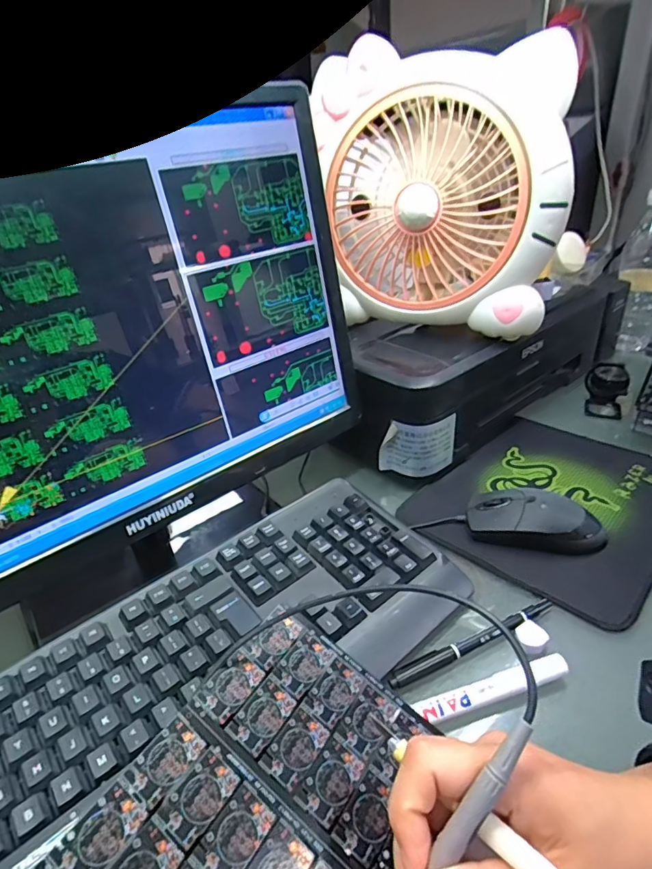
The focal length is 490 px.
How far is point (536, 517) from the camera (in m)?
0.415
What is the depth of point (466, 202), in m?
0.436
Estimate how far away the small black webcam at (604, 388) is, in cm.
62.5
